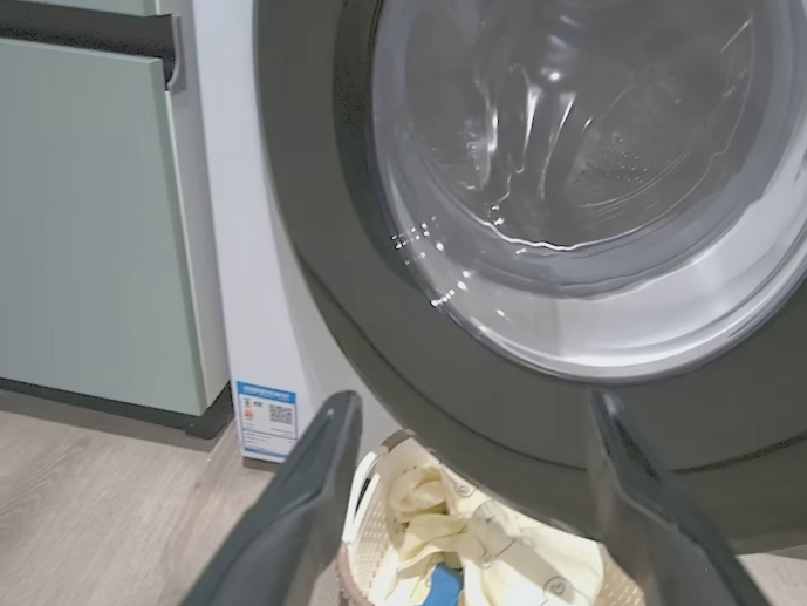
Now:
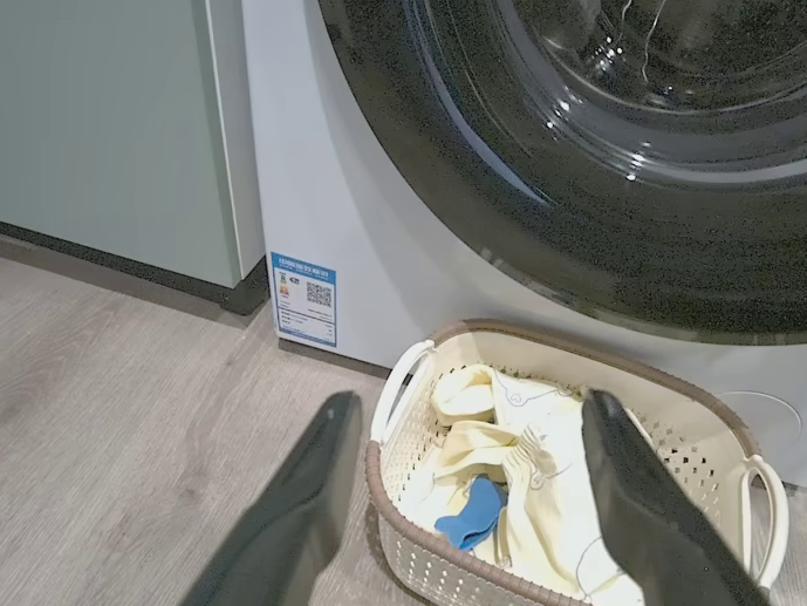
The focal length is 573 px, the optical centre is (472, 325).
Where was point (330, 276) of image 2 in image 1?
[291, 397]
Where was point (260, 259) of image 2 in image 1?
[224, 387]
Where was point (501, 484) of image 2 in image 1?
[457, 570]
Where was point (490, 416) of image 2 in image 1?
[442, 508]
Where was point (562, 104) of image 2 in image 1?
[476, 246]
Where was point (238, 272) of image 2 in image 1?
[204, 400]
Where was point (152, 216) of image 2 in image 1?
[127, 357]
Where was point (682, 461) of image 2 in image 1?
hidden
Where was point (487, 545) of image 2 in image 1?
out of view
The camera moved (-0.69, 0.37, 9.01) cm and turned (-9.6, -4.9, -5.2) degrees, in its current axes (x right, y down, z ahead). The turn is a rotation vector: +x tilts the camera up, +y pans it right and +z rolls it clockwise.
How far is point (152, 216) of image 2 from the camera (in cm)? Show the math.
In image 1: (127, 357)
Lens distortion: small
Without the rotation = (127, 357) rotated by (9.6, 4.9, 5.2) degrees = (191, 233)
Disparity in x = 191 - 152 = 39 px
Pixels from centre = 191 - 472 = -281 px
Depth = (focal length * move right - pixels from centre * move ahead) / disparity = (573 * (-0.69) - (-281) * 9.01) / 39 = (-395.37 - (-2531.81)) / 39 = 2136.44 / 39 = 54.8 cm
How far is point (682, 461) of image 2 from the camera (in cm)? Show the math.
In image 1: hidden, so can't triangulate
Depth: about 52.1 cm
